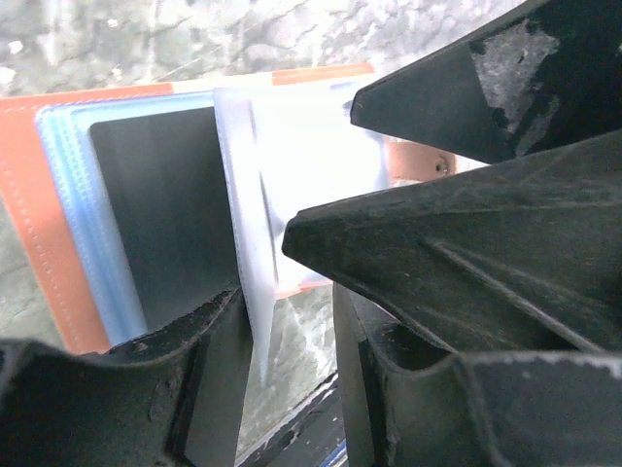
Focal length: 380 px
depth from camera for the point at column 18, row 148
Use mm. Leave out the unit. 113
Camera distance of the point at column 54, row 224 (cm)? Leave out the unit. 12.3
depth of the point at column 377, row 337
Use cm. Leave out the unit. 8.5
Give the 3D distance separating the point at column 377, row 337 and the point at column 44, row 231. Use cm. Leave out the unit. 11.0
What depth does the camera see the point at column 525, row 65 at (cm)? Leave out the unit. 12.8
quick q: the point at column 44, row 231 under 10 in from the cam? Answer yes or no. yes
